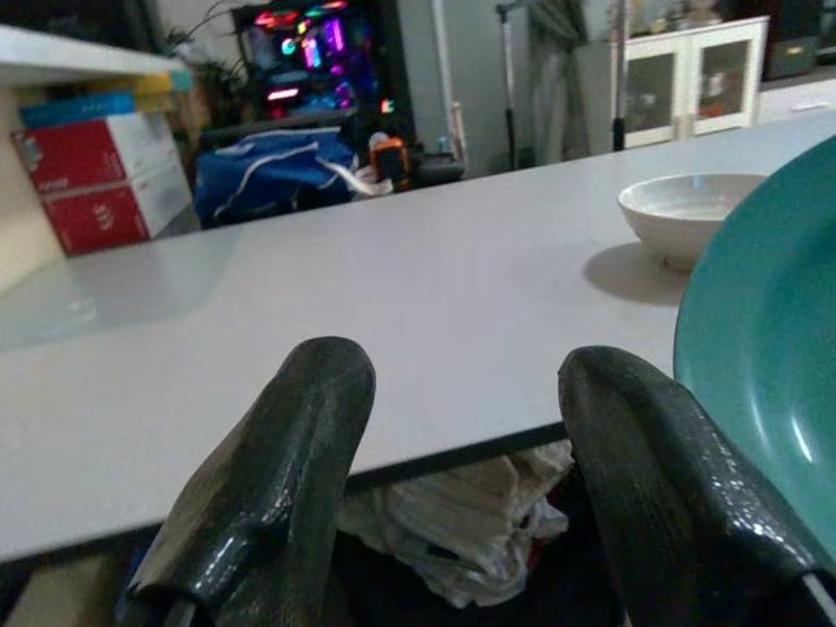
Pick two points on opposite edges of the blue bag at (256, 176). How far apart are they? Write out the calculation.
Actual span ≈ 29.6 cm
Edge pixels: (196, 188), (352, 158)
Apparent span = √((352 - 196)² + (188 - 158)²) = 159 px
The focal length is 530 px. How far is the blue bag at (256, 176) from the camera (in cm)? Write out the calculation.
Depth = focal length × actual span / apparent span = 530 × 29.6 / 159 = 98.7 cm
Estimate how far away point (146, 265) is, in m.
0.77
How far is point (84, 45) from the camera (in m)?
0.80
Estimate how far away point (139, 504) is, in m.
0.29
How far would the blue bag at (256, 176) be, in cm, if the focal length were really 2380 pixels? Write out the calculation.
Depth = focal length × actual span / apparent span = 2380 × 29.6 / 159 = 443.1 cm
